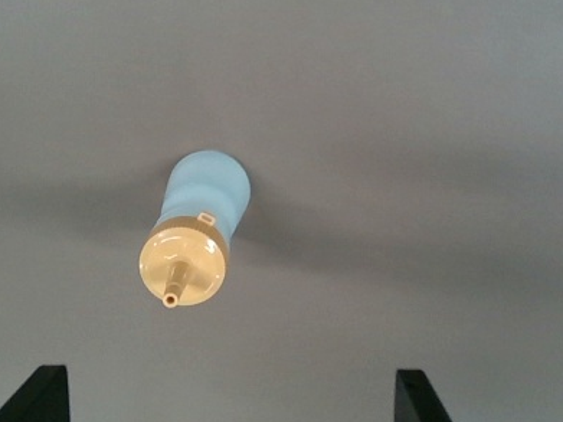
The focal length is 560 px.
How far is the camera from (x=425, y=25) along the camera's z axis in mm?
444

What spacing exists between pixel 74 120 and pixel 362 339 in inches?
13.03

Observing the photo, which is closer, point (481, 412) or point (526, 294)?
point (526, 294)

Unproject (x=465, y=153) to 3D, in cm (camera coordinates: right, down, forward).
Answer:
(15.9, -5.0, 48.1)

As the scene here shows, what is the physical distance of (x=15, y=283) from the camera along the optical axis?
51.9cm

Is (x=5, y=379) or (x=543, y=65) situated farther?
(x=5, y=379)

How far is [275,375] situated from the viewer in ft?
1.819

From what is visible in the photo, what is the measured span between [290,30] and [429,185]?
0.590 feet

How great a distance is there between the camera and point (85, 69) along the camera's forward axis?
0.454 m

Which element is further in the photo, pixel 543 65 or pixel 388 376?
pixel 388 376

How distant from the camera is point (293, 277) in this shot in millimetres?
519

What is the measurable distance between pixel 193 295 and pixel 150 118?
18.6 cm

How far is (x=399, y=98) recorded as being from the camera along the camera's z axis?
1.523 feet

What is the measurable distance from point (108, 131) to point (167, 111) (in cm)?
5.5

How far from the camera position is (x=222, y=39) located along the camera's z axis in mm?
447

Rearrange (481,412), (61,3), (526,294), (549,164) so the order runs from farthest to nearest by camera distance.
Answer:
(481,412)
(526,294)
(549,164)
(61,3)

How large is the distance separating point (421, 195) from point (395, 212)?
0.089ft

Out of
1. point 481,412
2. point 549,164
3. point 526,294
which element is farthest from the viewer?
point 481,412

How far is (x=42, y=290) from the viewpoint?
521 mm

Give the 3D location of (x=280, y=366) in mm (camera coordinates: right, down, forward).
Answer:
(-2, 150, 551)

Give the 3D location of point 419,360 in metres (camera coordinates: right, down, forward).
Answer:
(0.134, 0.144, 0.550)

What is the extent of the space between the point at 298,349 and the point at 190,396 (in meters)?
0.120

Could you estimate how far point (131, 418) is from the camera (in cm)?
57.0
